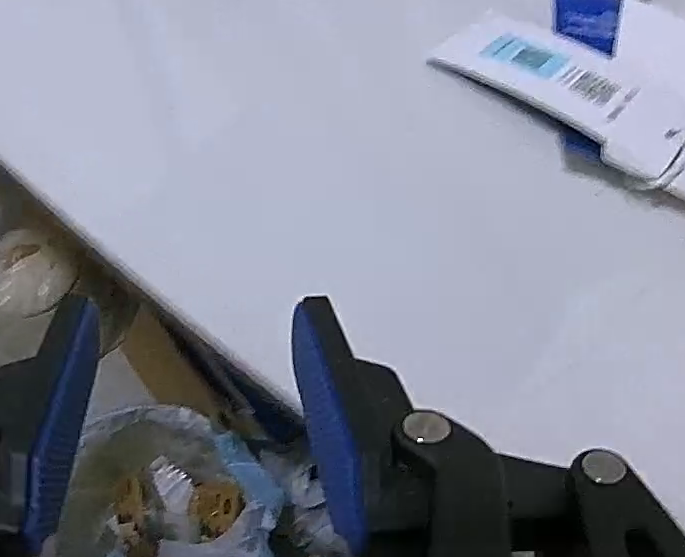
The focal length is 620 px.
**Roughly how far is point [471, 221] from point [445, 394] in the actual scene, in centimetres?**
5.7 cm.

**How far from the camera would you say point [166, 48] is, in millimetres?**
242 mm.

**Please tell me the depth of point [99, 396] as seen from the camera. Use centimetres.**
90.9 cm.

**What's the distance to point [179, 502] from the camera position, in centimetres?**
66.7 cm.

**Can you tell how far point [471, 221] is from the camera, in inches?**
7.4 in.

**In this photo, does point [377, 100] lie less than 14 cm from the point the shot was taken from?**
No.

